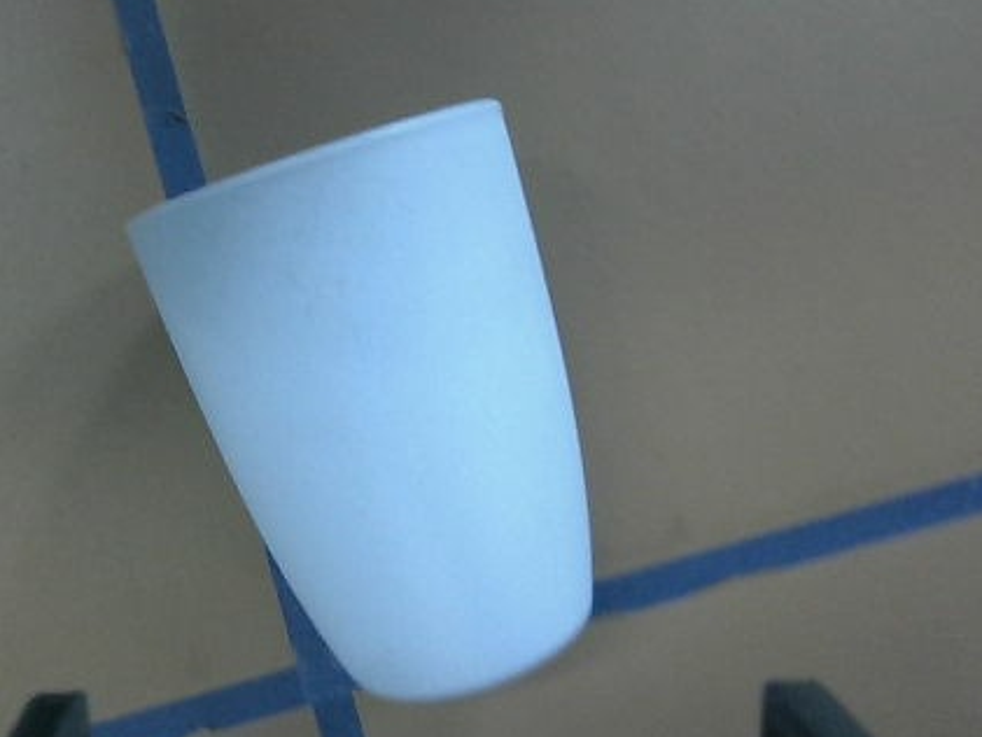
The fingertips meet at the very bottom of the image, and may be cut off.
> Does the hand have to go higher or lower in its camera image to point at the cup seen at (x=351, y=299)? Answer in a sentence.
Going by the hand-eye camera, the hand must shift toward the cup seen at (x=351, y=299) up.
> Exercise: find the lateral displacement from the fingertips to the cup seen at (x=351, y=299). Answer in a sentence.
Laterally, the cup seen at (x=351, y=299) lies away from the gripper tips by 1.0 cm to the left.
